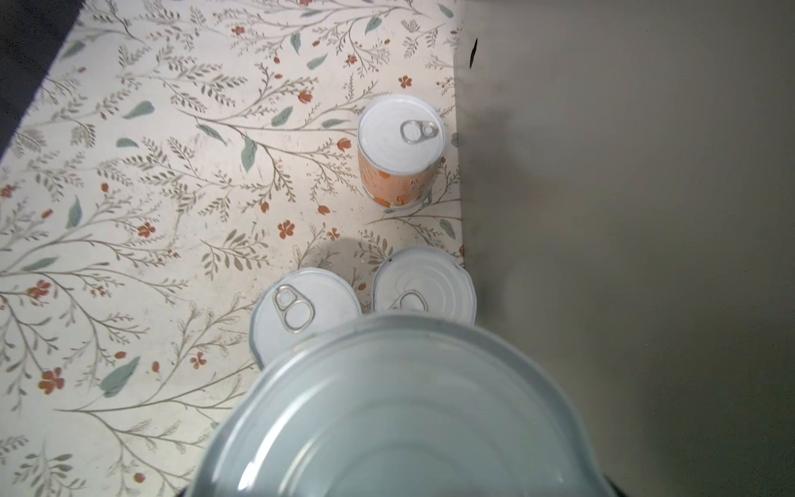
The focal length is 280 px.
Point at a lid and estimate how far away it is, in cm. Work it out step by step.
Pixel: (401, 126)
Edge pixels: (357, 135), (444, 135)
Span in pixels = 444 - 357 = 87 px
Actual span ≈ 7.4 cm
Distance = focal length × actual span / span in pixels = 280 × 7.4 / 87 = 23.8 cm
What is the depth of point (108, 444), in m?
0.211
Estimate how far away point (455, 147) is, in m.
0.307
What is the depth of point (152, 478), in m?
0.206
